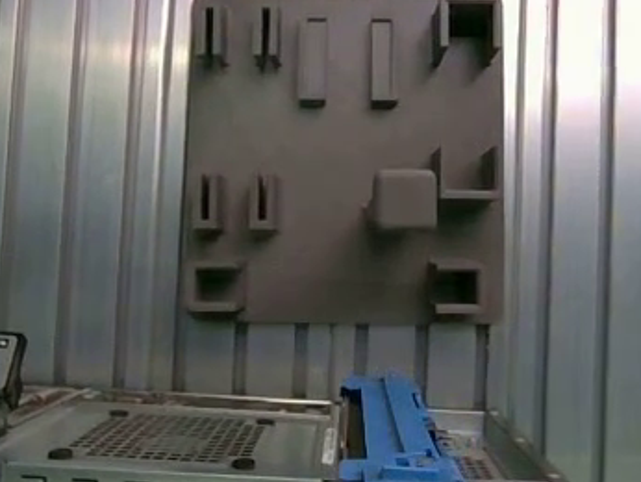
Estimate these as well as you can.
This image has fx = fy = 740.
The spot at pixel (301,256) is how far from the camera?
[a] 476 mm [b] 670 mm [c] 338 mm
a
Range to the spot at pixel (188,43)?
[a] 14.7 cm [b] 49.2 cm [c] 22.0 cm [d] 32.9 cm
b
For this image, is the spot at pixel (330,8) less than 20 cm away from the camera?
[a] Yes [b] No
b
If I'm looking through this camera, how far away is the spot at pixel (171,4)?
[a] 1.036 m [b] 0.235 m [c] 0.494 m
c
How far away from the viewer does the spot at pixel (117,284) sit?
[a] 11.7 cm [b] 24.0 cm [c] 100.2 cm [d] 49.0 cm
d
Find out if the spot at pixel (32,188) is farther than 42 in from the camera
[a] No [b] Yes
a
